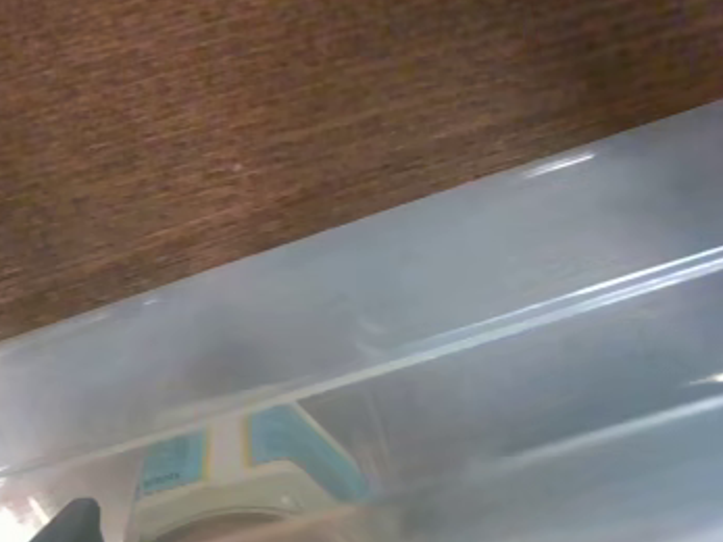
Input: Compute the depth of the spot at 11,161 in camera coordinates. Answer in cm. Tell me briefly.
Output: The spot at 11,161 appears at a camera distance of 12 centimetres.
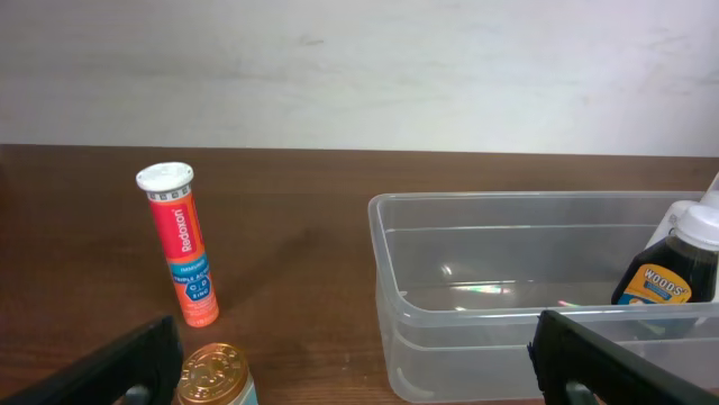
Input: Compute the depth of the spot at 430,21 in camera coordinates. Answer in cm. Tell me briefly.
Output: The spot at 430,21 appears at a camera distance of 54 centimetres.
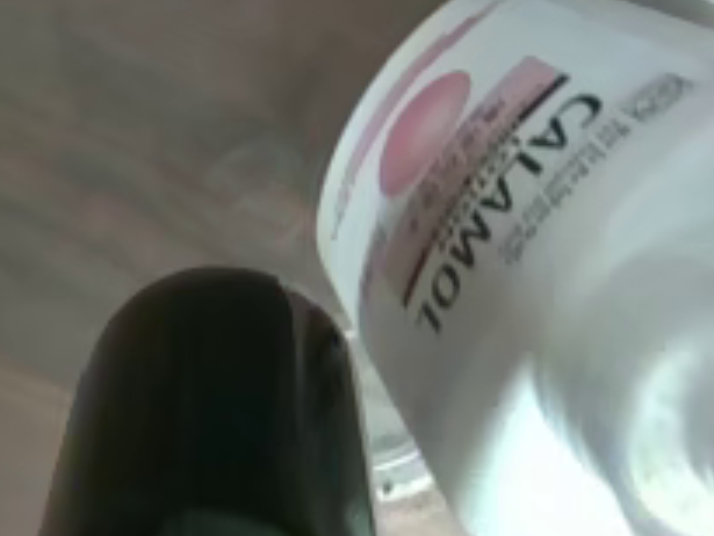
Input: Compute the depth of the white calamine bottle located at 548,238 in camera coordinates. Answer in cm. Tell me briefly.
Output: The white calamine bottle located at 548,238 appears at a camera distance of 12 centimetres.
